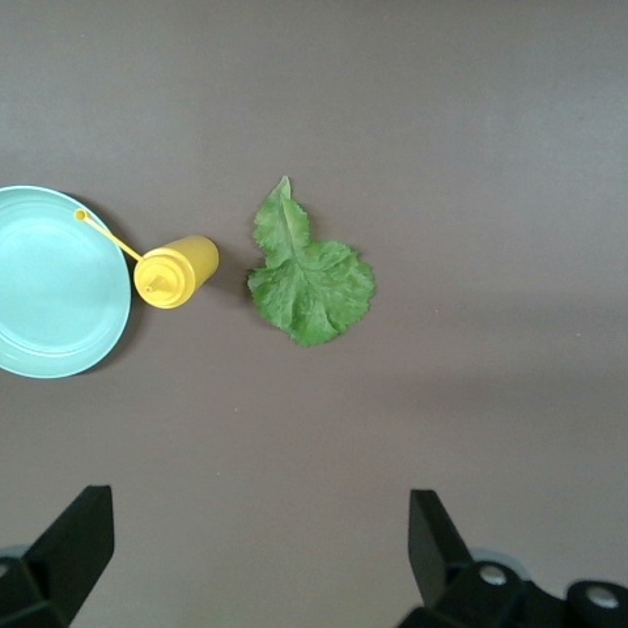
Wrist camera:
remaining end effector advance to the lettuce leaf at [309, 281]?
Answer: About 36.6 cm along the axis.
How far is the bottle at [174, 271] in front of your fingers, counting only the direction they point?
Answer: Looks like 22.9 cm.
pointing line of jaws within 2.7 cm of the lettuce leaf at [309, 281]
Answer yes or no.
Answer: No
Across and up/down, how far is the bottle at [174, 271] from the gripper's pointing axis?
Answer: The alignment correction needed for the bottle at [174, 271] in gripper coordinates is 8.1 cm to the left and 6.8 cm up.
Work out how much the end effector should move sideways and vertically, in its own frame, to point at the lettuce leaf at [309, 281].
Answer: You'd move 2.5 cm to the right and 5.3 cm up.
